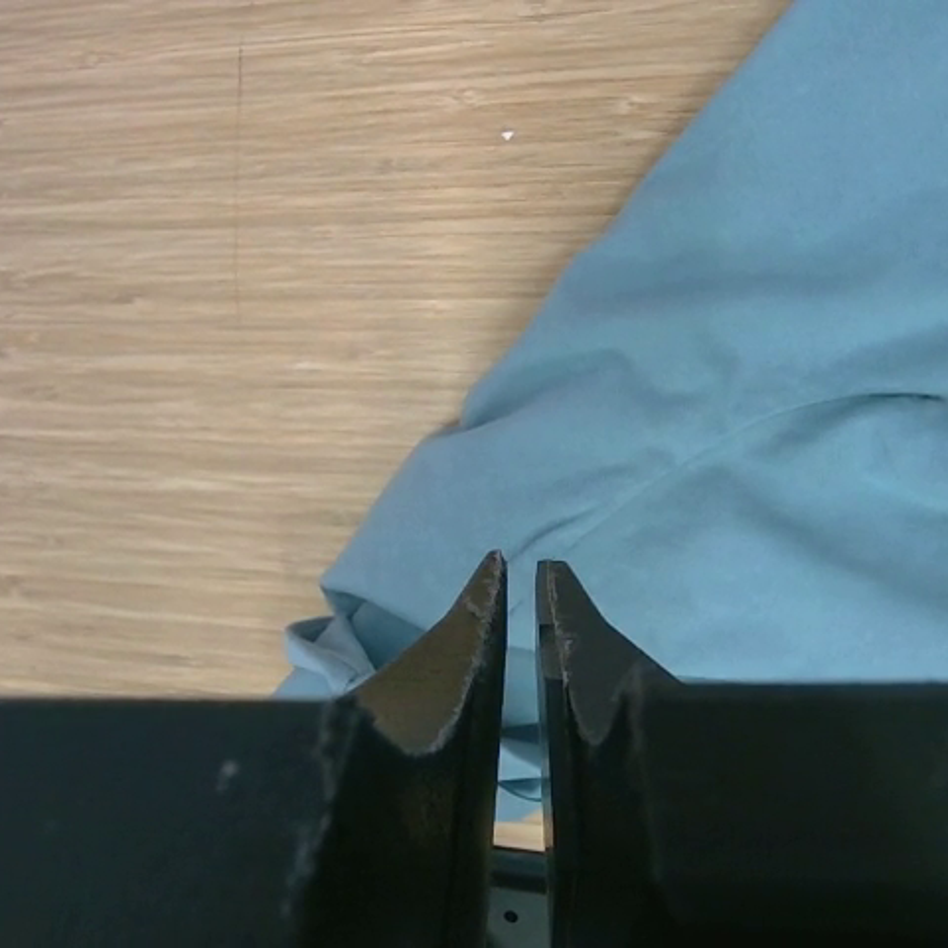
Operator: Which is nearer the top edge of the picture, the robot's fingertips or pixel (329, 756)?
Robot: the robot's fingertips
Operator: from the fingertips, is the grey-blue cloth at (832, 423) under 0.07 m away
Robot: nope
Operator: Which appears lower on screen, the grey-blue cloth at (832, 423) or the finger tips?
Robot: the finger tips
